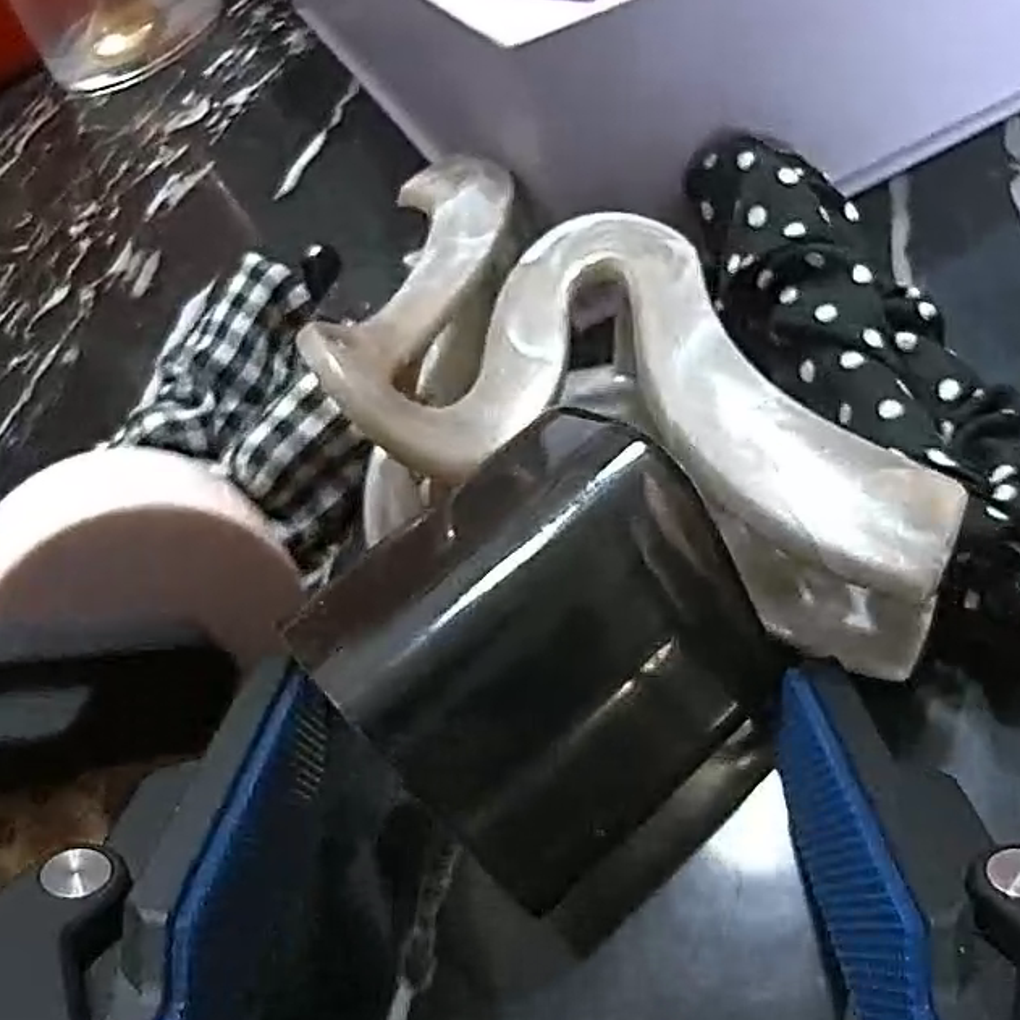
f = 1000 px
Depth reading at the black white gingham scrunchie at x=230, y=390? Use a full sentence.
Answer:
Judging by eye, the black white gingham scrunchie at x=230, y=390 is 6.7 inches from the camera.
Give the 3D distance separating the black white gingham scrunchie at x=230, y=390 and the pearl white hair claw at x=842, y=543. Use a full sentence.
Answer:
The 3D distance between the black white gingham scrunchie at x=230, y=390 and the pearl white hair claw at x=842, y=543 comes to 4.4 inches.
